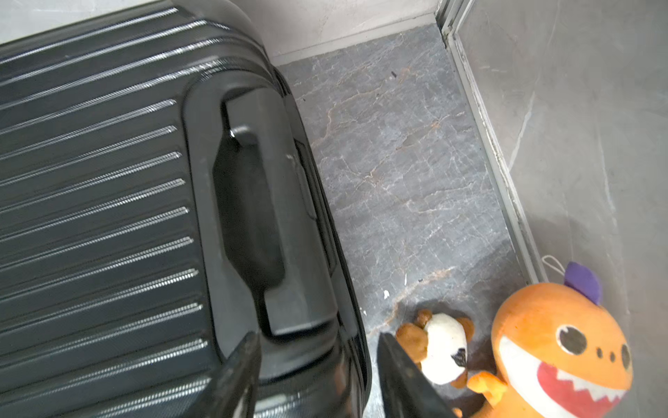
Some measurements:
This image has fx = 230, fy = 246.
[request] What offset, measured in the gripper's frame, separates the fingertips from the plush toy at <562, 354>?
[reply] Move 22.7 centimetres right, 12.7 centimetres down and 8.1 centimetres forward.
